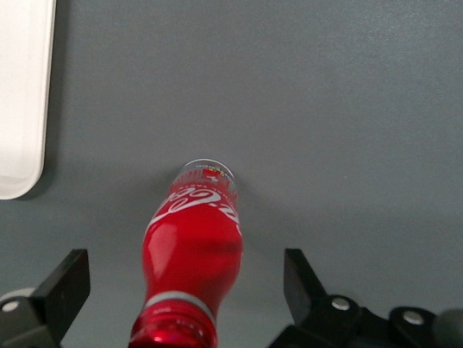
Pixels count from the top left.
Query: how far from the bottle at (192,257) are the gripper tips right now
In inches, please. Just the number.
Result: 0.6
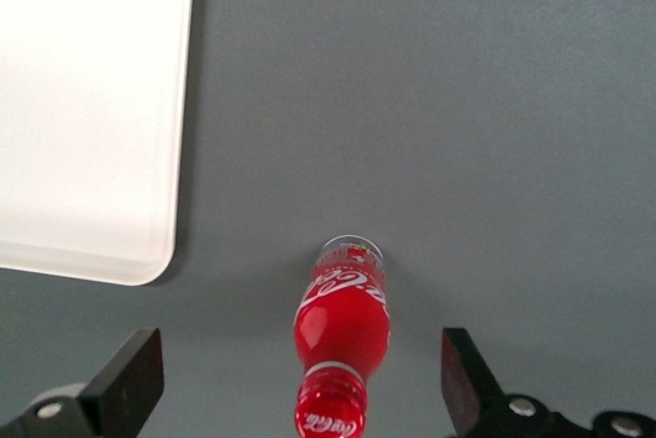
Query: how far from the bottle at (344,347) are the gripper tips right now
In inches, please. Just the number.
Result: 2.8
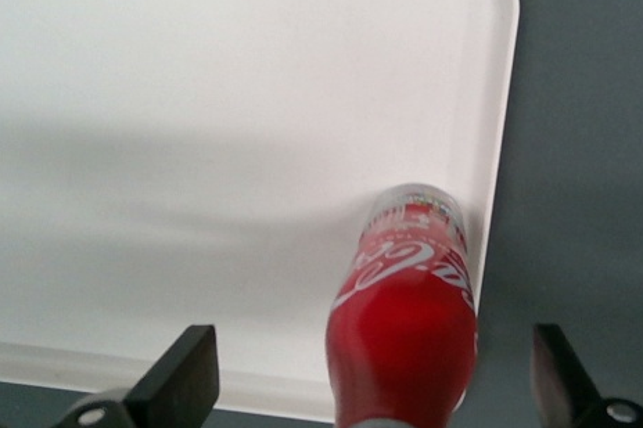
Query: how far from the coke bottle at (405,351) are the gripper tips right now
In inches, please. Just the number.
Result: 0.5
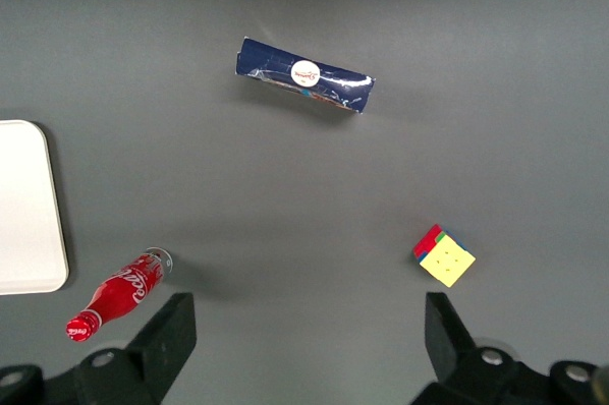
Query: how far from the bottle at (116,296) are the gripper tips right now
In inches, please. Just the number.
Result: 16.8
